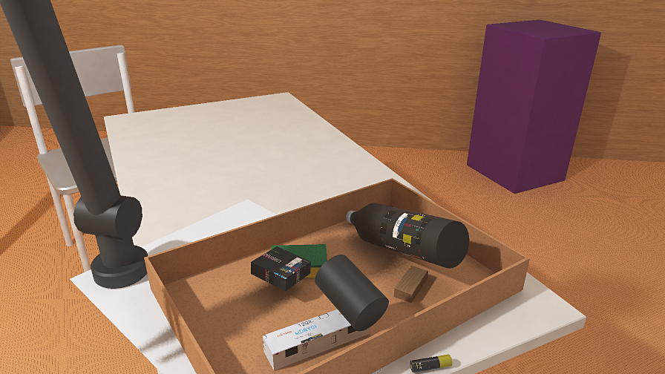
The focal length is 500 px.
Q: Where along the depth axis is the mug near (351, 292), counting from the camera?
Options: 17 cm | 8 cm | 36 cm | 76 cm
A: 76 cm
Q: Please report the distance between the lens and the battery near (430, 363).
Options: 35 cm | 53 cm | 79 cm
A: 79 cm
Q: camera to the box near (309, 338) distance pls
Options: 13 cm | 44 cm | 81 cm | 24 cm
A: 81 cm
